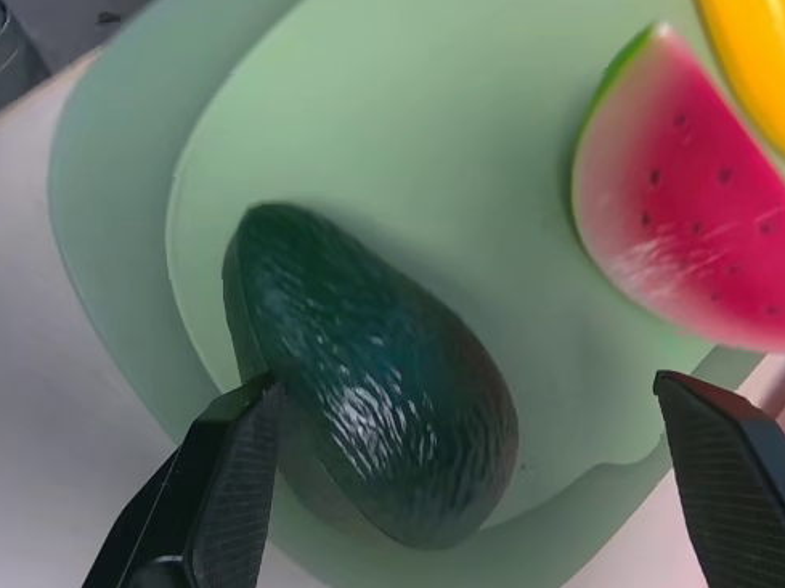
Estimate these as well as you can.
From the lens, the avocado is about 0.129 m away.
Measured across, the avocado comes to 0.043 m.
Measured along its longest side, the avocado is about 0.094 m.
